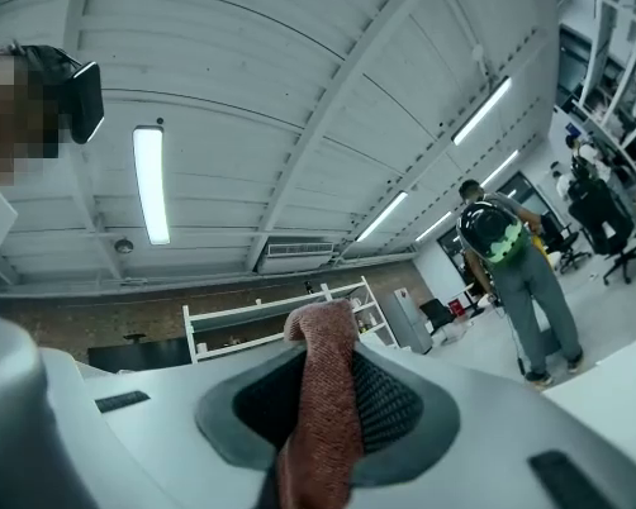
Operator: How much distance separates the camera from the surface at (345, 289) in metres?
Robot: Looks like 3.55 m.
Operator: Checking: how far is the surface at (345, 289) from the surface at (191, 275) in metres?
Robot: It's about 2.71 m.
Operator: What's the camera's distance to the surface at (191, 275) in metres?
Robot: Somewhere near 2.88 m.
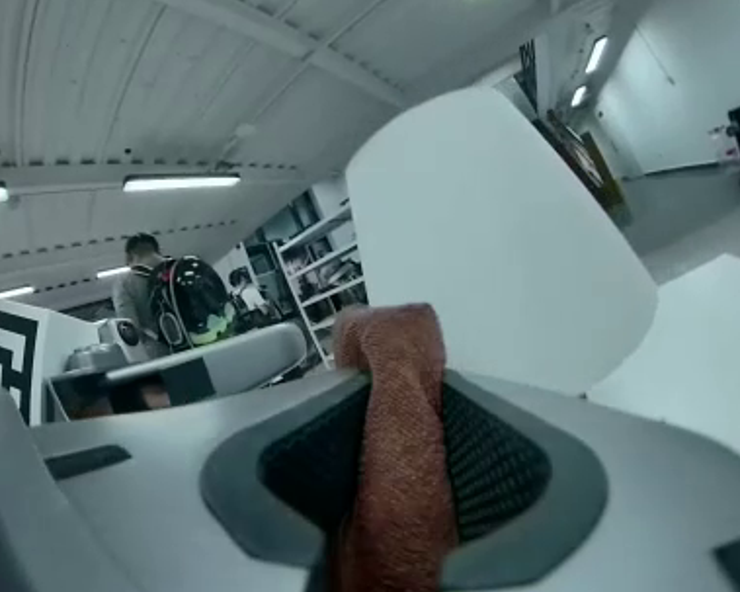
Operator: How much distance separates the camera from the surface at (371, 22) in metres?
Robot: Looks like 1.77 m.
Operator: Checking: how far is the rust-brown woven cloth at (395, 477) from the surface at (268, 67) in metres?
Robot: It's about 2.81 m.
Operator: What's the camera's distance to the rust-brown woven cloth at (395, 477) in metres?
Robot: Somewhere near 0.10 m.
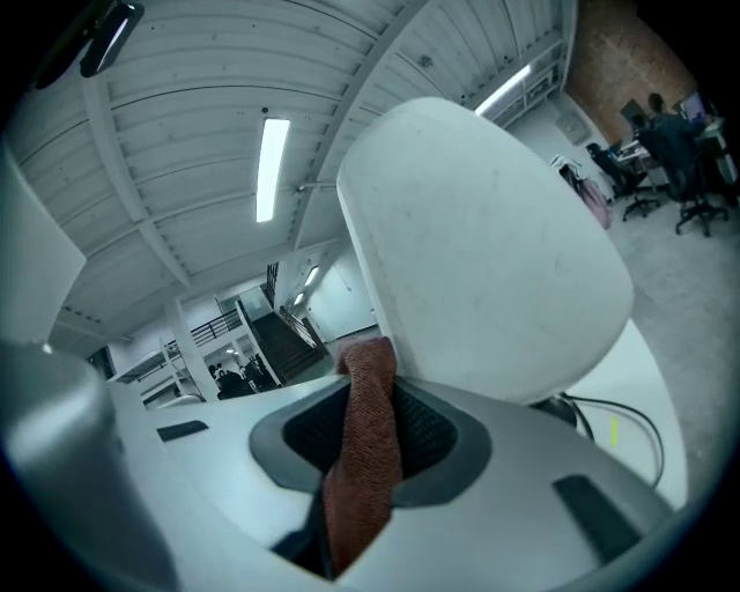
Operator: How much distance separates the camera from the surface at (228, 184) in metres?
Robot: Looks like 1.45 m.
Operator: Checking: how far is the surface at (217, 382) from the surface at (223, 273) in metres?
Robot: It's about 1.91 m.
Operator: What's the camera's distance to the surface at (281, 213) in metres?
Robot: Somewhere near 2.47 m.
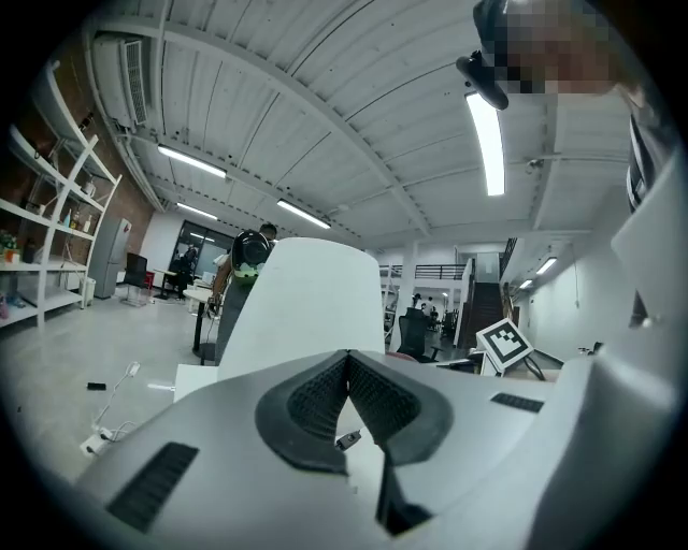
Operator: How much distance separates the camera from the surface at (226, 213) in metres?
Robot: Looks like 3.95 m.
Operator: Checking: how far is the surface at (403, 294) from the surface at (210, 207) in metres?
Robot: It's about 5.66 m.
Operator: What's the camera's distance to the surface at (368, 234) in metres?
Robot: Somewhere near 4.30 m.
